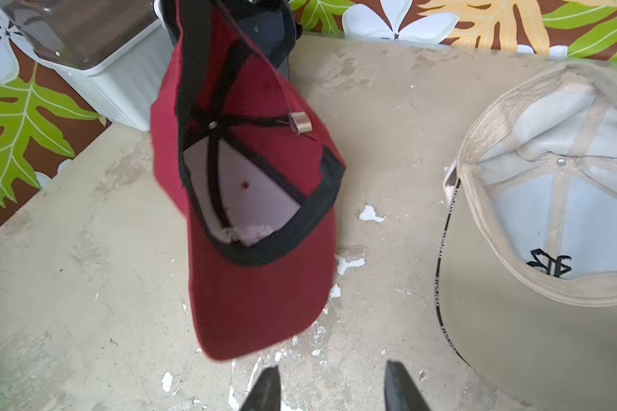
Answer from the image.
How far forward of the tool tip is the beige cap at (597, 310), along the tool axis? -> 12.0 centimeters
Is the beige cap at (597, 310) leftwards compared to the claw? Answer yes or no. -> no
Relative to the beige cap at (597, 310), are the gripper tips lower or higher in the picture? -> lower
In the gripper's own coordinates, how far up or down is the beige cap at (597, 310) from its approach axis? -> 8.9 centimeters down
